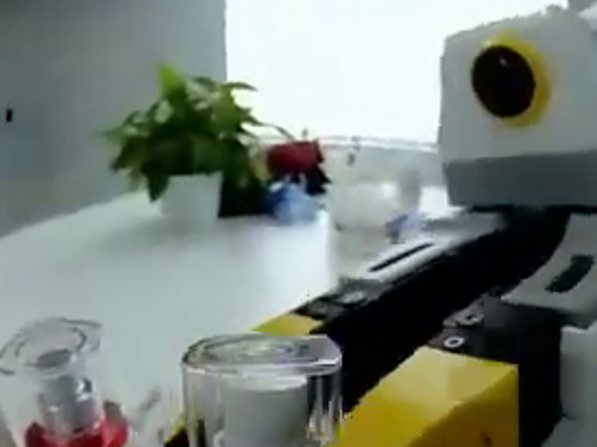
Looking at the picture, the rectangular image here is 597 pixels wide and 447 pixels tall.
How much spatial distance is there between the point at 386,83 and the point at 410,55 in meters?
0.19

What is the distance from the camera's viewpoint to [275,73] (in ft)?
7.50

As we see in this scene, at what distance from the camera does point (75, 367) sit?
14.5cm

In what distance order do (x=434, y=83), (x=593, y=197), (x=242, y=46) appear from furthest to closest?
(x=242, y=46) > (x=434, y=83) > (x=593, y=197)

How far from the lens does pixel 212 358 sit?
0.08 meters

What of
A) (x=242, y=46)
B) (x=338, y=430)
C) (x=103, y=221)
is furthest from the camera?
(x=242, y=46)

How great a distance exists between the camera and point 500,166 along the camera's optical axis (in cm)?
14.0

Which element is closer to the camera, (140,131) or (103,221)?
(140,131)

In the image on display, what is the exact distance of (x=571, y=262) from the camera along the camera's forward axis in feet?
0.33

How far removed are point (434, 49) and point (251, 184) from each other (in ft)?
4.69

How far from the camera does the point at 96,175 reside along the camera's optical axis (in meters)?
2.64

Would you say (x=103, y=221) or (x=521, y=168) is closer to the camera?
(x=521, y=168)

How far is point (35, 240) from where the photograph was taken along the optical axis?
102.5cm

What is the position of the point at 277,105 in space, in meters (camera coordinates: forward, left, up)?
(2.316, 0.093, 0.607)

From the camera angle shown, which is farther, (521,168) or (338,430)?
(521,168)

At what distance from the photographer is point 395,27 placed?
208.7 cm

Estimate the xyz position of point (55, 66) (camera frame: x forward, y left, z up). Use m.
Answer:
(2.554, 1.475, 1.098)

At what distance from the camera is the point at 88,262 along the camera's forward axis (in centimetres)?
81.8

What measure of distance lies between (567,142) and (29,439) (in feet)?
0.69

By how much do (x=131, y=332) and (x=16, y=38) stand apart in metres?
3.03

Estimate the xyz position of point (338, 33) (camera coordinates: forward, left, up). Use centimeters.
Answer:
(216.8, -21.3, 95.7)

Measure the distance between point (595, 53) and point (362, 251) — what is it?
72.1 cm

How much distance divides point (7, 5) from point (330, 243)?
121.53 inches
